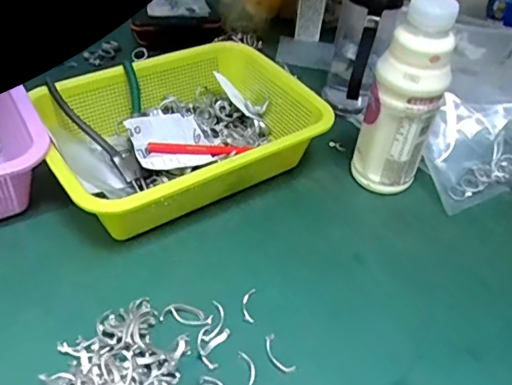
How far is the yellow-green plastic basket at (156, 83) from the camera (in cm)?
52.3
